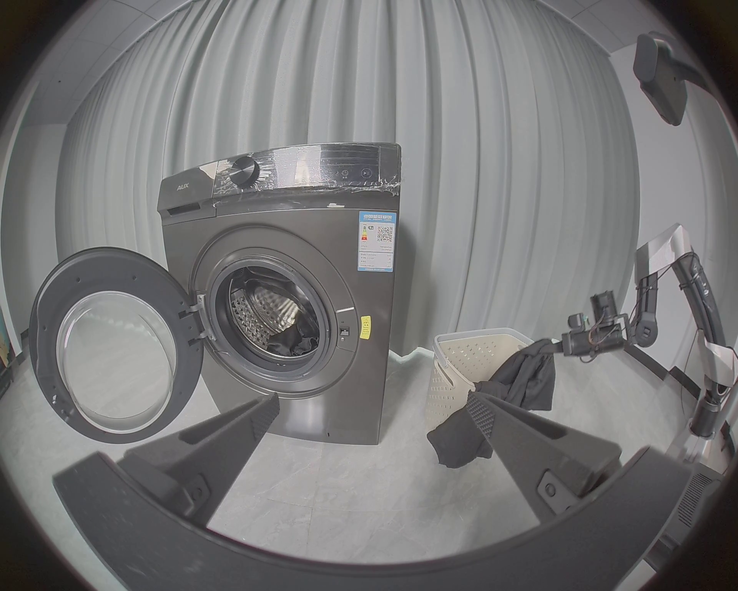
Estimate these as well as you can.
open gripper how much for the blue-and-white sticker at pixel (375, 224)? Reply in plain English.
The width across the blue-and-white sticker at pixel (375, 224) works out to 2.6 in.
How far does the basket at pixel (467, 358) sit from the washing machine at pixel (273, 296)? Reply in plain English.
The segment joining the washing machine at pixel (273, 296) and the basket at pixel (467, 358) has a length of 31.0 in.
